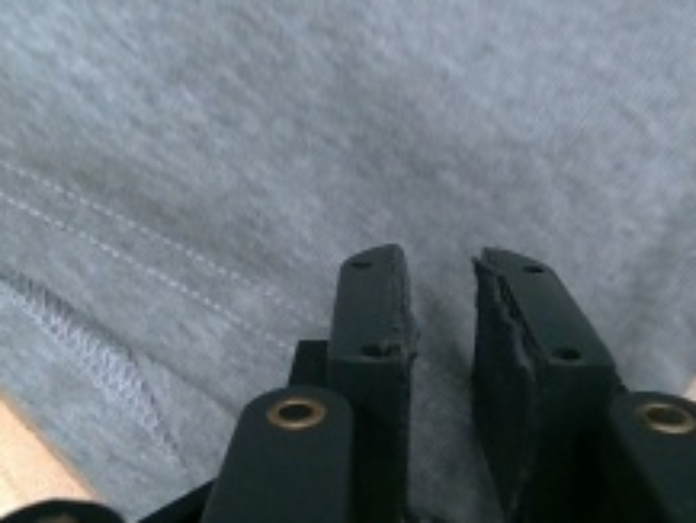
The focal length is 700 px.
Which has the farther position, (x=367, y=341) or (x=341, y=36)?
(x=341, y=36)

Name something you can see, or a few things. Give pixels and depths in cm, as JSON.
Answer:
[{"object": "cloth", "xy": [187, 107], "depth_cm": 11.4}]

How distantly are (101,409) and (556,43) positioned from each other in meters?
0.096

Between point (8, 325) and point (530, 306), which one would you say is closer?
point (530, 306)

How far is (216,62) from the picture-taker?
0.384 ft

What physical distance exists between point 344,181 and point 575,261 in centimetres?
3.9

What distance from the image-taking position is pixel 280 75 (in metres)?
0.117

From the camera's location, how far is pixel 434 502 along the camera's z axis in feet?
0.295

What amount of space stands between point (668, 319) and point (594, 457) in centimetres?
3.9

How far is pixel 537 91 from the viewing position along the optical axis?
0.120 m

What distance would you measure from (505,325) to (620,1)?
0.249 feet

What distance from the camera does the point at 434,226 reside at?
112 mm

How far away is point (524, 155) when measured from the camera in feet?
0.379

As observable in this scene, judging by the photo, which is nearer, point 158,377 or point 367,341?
point 367,341

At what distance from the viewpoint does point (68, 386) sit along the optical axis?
3.94 inches

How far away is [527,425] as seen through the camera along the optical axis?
76 mm

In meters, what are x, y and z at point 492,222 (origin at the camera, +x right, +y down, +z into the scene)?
(0.023, -0.006, 0.111)

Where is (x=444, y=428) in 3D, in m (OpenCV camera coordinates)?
(0.013, 0.023, 0.095)
